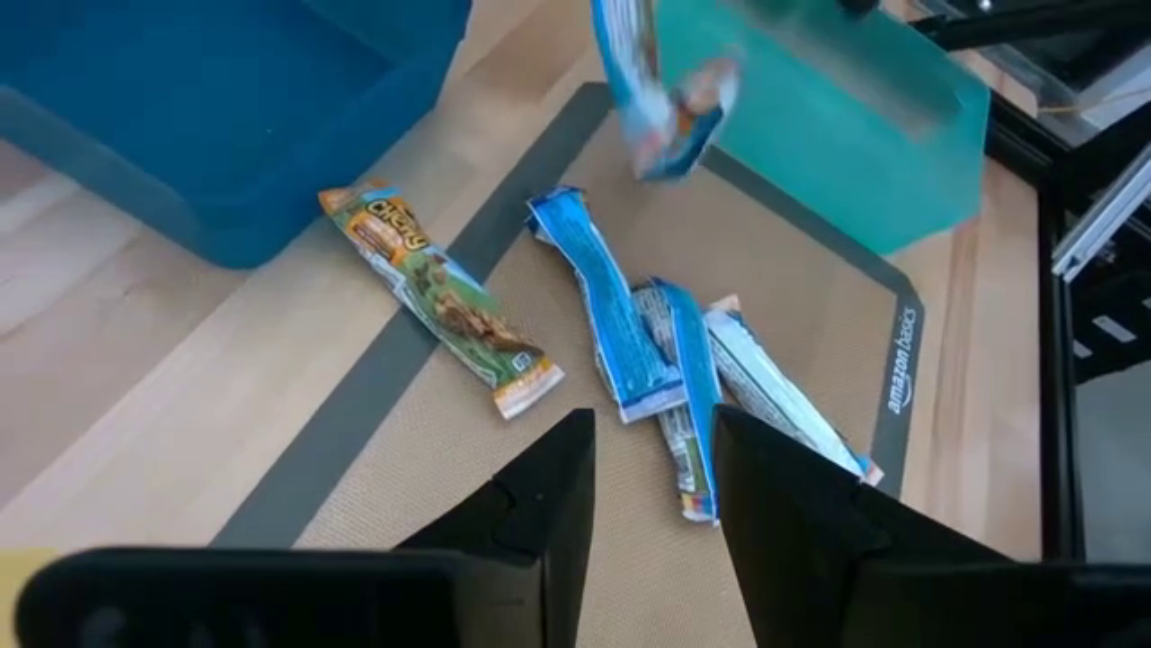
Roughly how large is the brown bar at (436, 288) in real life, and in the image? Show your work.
Physical size ≈ 13.6 cm
Edges: (345, 188), (536, 398)
Apparent size = √((536 - 345)² + (398 - 188)²) = 284 px
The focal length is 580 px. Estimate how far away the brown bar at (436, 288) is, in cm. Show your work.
Distance = focal length × physical size / apparent size = 580 × 13.6 / 284 = 27.8 cm
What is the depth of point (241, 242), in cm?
24.3
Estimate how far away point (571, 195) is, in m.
0.310
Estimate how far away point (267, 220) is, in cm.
24.2
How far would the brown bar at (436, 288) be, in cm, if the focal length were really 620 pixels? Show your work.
Distance = focal length × physical size / apparent size = 620 × 13.6 / 284 = 29.7 cm
